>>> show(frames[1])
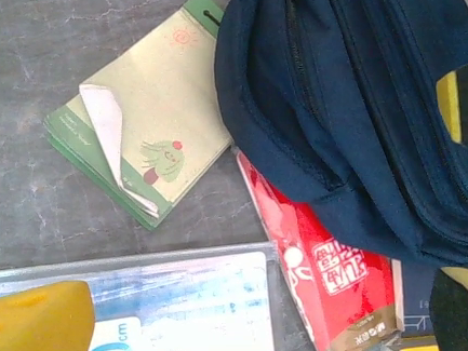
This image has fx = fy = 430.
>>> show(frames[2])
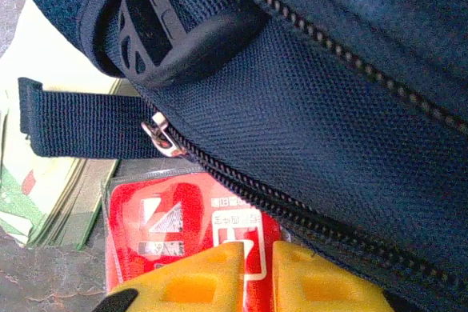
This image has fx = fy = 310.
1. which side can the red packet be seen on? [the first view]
right
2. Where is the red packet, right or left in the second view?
left
